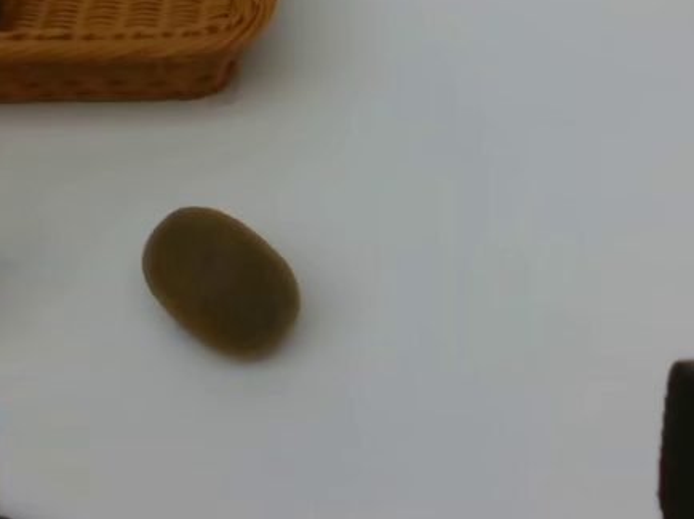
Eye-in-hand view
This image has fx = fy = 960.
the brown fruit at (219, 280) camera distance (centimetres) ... 43
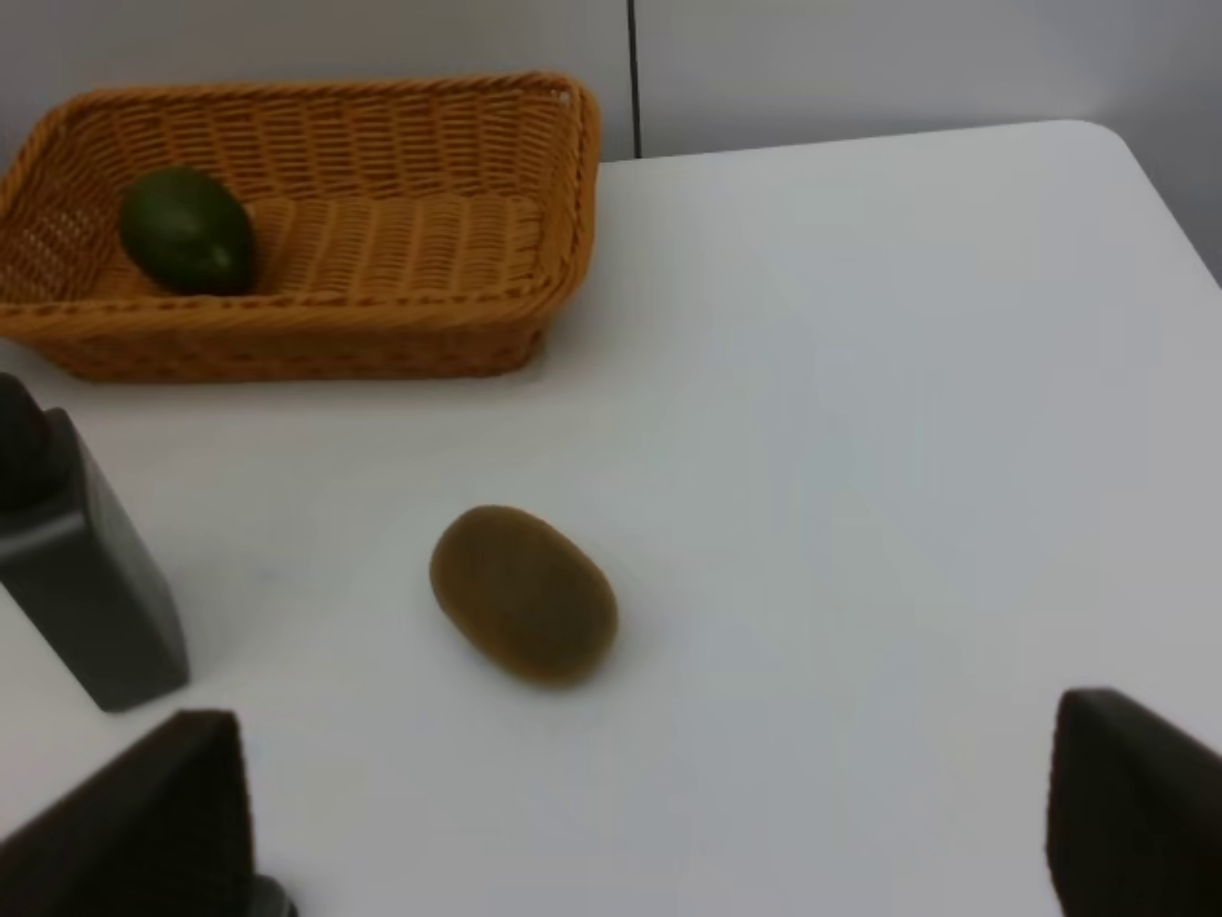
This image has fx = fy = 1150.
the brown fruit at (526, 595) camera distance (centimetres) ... 42
